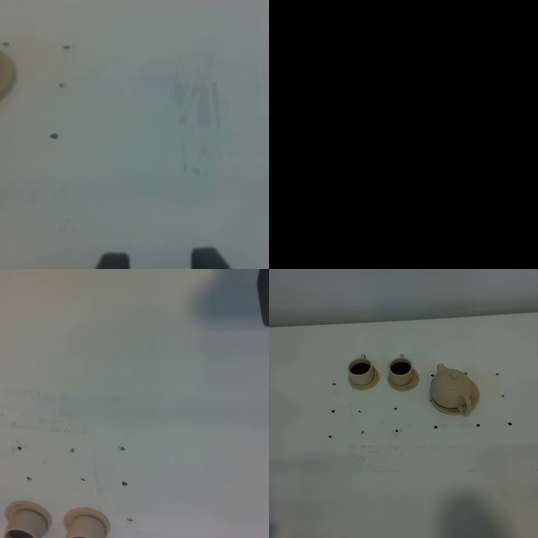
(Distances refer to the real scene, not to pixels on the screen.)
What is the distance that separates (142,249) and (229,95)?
0.645 ft

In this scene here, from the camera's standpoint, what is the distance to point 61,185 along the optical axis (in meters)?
0.437

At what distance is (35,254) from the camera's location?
0.392m

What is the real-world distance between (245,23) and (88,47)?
0.187m

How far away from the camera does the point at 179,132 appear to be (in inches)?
18.57

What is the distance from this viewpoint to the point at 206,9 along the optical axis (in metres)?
0.602

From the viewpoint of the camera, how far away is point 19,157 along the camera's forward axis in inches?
18.16

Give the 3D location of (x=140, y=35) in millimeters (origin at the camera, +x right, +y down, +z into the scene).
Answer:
(7, -118, 577)

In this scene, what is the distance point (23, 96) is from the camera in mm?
517

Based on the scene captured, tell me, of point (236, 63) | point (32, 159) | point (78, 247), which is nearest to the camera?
point (78, 247)

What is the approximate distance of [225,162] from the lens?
444 mm

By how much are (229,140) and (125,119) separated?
0.343ft

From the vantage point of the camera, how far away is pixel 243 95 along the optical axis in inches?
19.67

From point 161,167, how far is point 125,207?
53 mm

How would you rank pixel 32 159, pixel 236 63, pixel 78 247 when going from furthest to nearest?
pixel 236 63 → pixel 32 159 → pixel 78 247

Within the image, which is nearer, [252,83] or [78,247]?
[78,247]

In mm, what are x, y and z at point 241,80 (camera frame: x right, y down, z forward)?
(113, -57, 514)

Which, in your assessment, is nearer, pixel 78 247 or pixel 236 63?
pixel 78 247

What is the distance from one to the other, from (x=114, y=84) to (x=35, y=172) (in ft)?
0.442

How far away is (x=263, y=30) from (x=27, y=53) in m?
0.275

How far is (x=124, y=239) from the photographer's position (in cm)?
39.7

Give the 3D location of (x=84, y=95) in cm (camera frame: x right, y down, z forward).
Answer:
(-5.3, -4.1, 51.3)

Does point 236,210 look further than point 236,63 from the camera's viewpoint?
No
